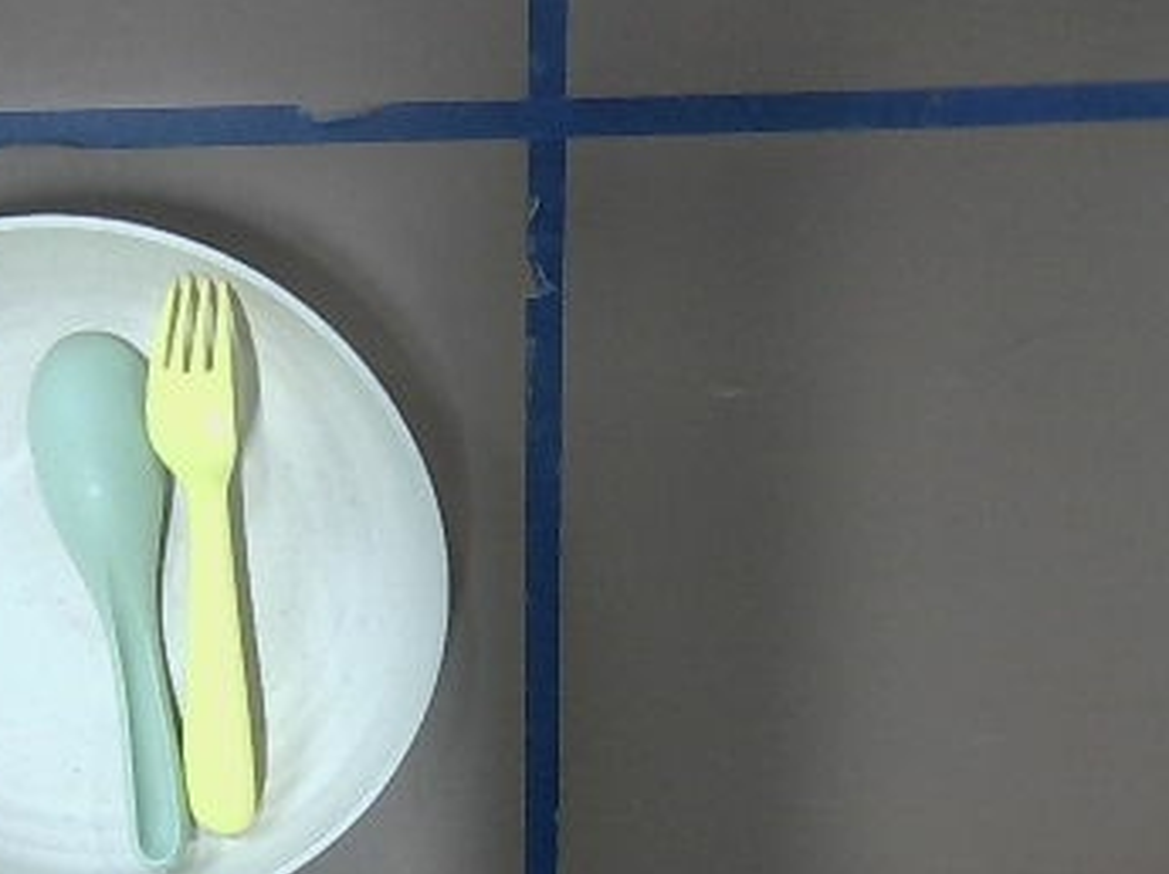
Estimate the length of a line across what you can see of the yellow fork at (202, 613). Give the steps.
True span ≈ 15.4 cm
Edge pixels: (186, 279), (213, 827)
Apparent span = sqrt((213 - 186)^2 + (827 - 279)^2) = 549 px
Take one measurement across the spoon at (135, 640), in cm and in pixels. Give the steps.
True span ≈ 14.7 cm
Edge pixels: (73, 337), (179, 848)
Apparent span = sqrt((179 - 73)^2 + (848 - 337)^2) = 522 px
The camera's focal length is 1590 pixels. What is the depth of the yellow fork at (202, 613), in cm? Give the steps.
Distance from the camera = focal length * true span / apparent span = 1590 * 15.4 / 549 = 44.6 cm
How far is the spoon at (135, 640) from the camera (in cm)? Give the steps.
Distance from the camera = focal length * true span / apparent span = 1590 * 14.7 / 522 = 44.8 cm
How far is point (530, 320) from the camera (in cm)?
43.0
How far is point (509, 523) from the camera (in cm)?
44.8
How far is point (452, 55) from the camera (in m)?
0.408
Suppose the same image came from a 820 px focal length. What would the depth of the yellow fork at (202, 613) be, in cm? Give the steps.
Distance from the camera = focal length * true span / apparent span = 820 * 15.4 / 549 = 23.0 cm
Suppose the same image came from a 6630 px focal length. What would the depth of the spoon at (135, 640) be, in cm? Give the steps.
Distance from the camera = focal length * true span / apparent span = 6630 * 14.7 / 522 = 186.7 cm
